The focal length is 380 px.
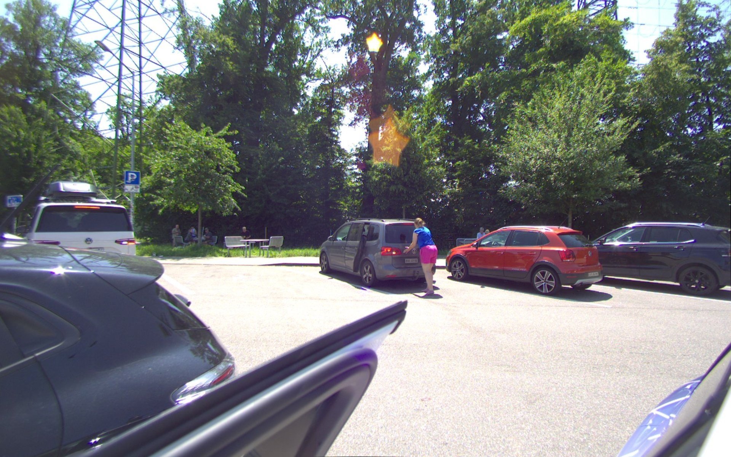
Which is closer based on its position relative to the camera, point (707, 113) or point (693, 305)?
point (693, 305)

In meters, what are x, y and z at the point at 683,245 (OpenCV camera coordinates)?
(7.44, 0.47, 8.72)

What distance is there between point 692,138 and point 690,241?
53.0 ft

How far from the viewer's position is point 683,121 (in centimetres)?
2062

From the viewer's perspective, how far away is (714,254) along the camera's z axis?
8.19 meters

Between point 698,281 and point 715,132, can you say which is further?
point 715,132

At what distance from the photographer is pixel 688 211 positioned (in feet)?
62.1

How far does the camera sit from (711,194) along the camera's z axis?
20.5 m

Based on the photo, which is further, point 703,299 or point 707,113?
point 707,113

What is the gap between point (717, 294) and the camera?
8295 millimetres

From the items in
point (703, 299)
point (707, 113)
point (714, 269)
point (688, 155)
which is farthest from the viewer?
point (707, 113)

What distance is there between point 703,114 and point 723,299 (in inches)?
867

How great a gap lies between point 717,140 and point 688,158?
6.02 feet

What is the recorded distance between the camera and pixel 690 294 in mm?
8202

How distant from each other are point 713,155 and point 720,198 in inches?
85.9

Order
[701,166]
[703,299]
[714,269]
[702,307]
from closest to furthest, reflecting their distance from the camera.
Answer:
1. [702,307]
2. [703,299]
3. [714,269]
4. [701,166]

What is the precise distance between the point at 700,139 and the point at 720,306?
18.5 m

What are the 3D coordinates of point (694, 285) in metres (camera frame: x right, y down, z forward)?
(7.49, 1.33, 8.48)

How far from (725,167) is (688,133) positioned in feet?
7.98

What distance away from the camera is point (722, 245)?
813cm

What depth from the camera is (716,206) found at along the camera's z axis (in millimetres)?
19685

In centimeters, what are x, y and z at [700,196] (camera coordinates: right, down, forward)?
(1750, -137, 1948)

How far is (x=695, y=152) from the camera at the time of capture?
20.0 metres
